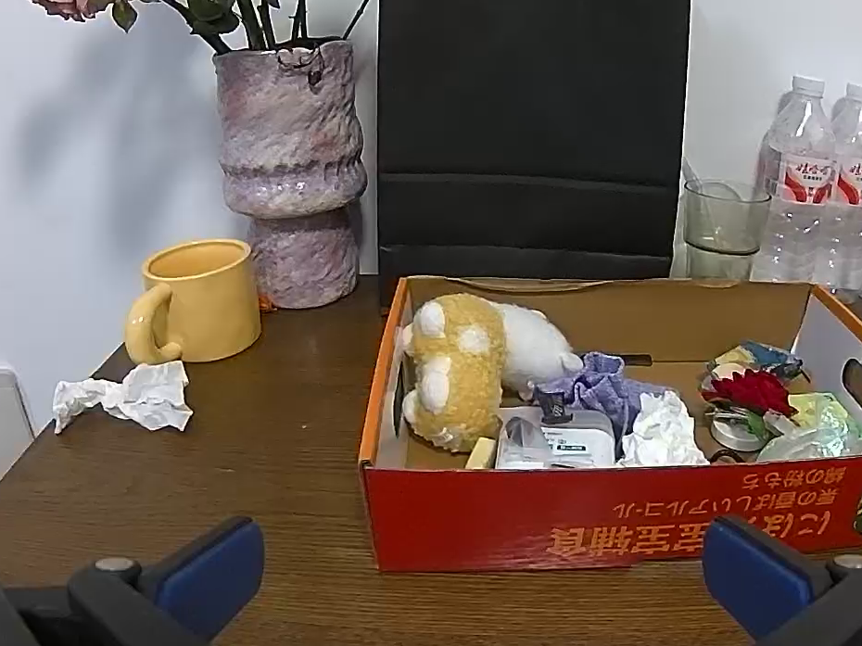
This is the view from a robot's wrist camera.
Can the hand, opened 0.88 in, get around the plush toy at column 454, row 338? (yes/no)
No

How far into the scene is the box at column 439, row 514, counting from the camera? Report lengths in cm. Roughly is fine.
32 cm

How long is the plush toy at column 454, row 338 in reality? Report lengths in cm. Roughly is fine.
10 cm

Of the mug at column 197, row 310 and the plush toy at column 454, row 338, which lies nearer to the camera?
The plush toy

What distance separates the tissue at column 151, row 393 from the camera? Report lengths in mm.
469 mm

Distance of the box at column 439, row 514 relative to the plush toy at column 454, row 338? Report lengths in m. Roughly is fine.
0.14 m

